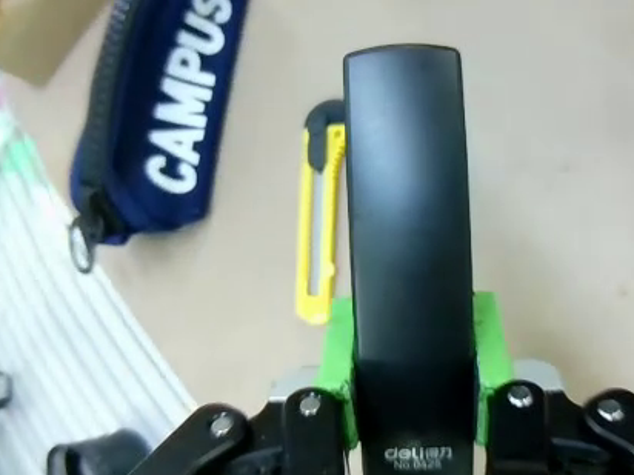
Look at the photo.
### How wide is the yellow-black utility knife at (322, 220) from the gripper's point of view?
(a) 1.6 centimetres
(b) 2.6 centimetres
(b)

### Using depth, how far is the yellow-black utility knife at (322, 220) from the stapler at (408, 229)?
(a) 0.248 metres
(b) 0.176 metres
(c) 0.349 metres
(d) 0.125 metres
(a)

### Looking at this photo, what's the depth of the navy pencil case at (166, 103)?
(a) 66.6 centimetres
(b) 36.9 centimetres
(b)

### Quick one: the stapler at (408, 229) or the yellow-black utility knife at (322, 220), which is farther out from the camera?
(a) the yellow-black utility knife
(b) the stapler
(a)

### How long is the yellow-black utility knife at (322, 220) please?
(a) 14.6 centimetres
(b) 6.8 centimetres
(a)

